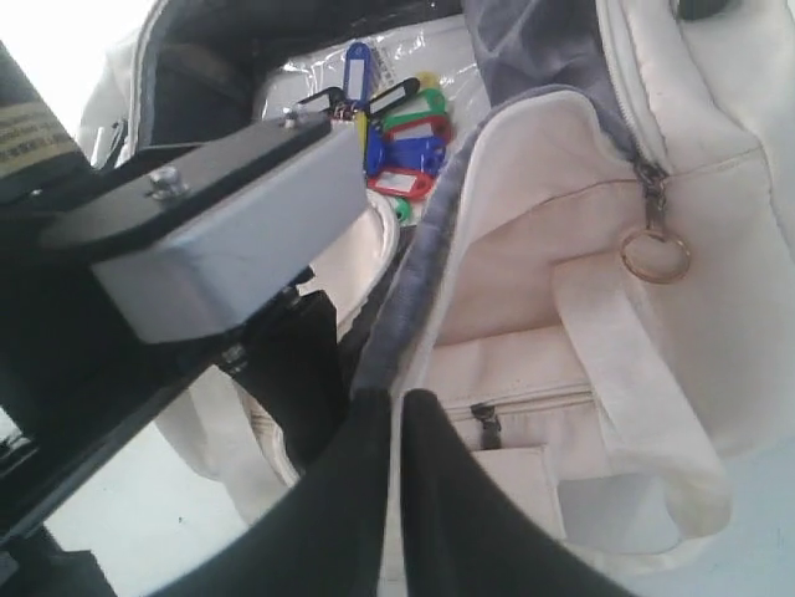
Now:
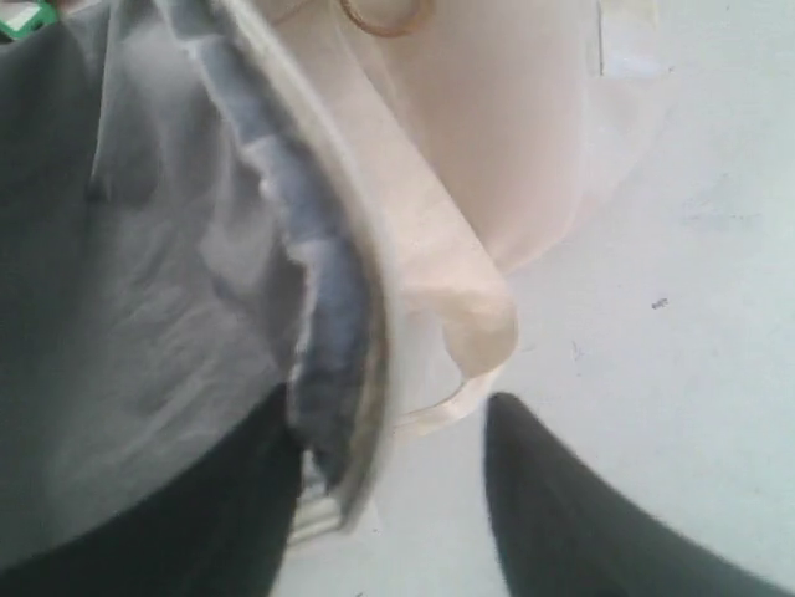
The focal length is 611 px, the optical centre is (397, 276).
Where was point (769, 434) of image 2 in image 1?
out of view
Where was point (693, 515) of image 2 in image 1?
out of view
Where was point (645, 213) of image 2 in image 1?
out of view
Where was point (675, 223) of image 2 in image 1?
out of view
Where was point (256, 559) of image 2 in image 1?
on the gripper
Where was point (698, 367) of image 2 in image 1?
out of view
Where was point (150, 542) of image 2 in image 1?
on the gripper
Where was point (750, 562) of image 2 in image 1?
out of view
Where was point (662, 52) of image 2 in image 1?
out of view
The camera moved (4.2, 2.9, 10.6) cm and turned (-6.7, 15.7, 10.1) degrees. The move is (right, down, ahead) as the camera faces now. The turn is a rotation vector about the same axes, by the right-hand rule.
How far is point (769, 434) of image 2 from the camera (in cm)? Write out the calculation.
Match in image 1: out of view, so can't triangulate
Depth by eye ≈ 24.9 cm
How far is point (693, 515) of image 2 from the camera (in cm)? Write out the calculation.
Match in image 1: out of view, so can't triangulate
Depth by eye ≈ 24.8 cm
